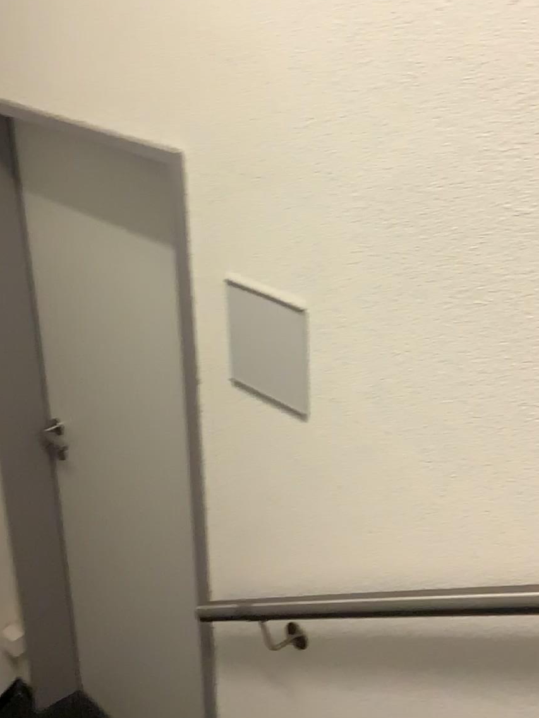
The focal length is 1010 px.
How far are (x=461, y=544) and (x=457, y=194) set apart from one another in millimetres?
568

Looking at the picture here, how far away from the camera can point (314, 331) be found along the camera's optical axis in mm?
1689

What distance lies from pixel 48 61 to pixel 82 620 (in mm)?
1848

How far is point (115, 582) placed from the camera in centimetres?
291

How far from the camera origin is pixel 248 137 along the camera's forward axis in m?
1.66

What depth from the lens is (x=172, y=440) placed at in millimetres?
2394

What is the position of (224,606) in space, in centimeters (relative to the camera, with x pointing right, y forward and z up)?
(-10, 219, -52)

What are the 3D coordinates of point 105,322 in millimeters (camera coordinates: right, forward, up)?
(-401, 2480, 91)

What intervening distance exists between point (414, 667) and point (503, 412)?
582 mm

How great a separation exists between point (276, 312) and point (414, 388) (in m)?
0.30

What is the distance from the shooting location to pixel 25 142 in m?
2.46

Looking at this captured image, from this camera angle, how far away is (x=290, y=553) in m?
1.95

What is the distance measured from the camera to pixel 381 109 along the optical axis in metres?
1.43

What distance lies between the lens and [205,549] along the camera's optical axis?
219 centimetres

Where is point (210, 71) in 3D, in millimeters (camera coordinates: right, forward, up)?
(-100, 1673, 486)

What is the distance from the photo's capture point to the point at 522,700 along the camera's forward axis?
63.7 inches
